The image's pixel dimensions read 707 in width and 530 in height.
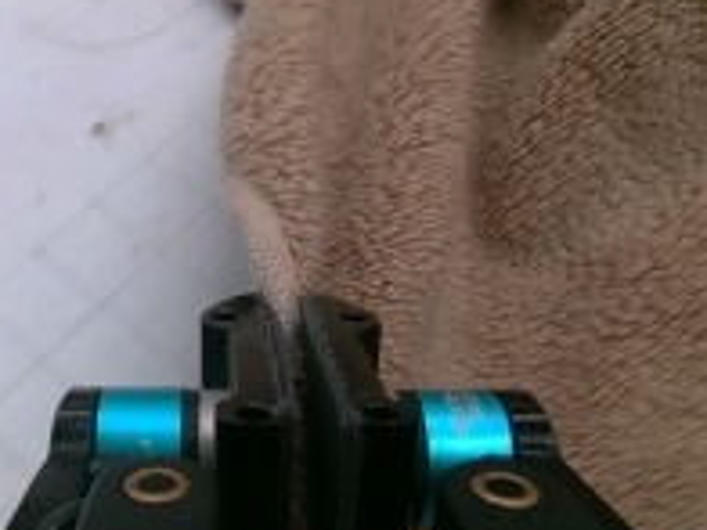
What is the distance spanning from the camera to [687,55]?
19.4 cm

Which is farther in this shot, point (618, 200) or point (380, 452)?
point (618, 200)

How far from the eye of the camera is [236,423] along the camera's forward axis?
7.8cm

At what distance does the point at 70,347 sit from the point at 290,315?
69 millimetres

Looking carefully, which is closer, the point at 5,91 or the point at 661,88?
the point at 661,88

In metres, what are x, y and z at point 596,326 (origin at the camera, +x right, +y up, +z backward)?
(0.049, -0.013, -0.175)

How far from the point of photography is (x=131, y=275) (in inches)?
7.16

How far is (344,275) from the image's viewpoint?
0.153 meters

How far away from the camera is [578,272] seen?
0.182 metres

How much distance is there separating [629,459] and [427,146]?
0.072 m

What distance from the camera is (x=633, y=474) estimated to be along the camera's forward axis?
0.151 meters

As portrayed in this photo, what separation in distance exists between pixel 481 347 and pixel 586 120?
0.194 feet

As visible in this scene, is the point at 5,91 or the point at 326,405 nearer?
the point at 326,405

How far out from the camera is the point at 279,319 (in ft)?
0.403

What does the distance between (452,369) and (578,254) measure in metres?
0.041

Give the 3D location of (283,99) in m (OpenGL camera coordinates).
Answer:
(-0.015, 0.033, -0.158)

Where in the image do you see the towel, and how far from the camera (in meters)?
(611,164), 0.192 meters

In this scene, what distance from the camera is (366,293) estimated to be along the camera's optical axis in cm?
15.2
